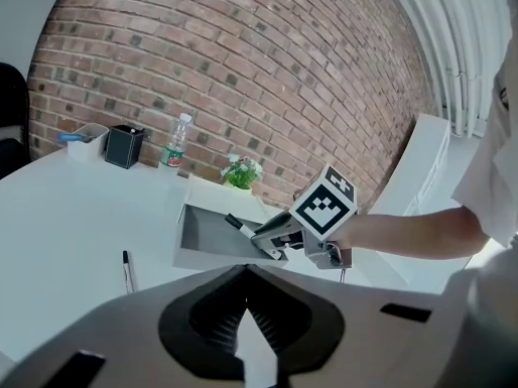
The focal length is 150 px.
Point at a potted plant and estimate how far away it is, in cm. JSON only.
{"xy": [242, 170], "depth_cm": 51.8}
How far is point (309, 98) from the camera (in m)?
0.57
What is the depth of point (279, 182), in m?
0.73
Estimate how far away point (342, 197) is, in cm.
16.7
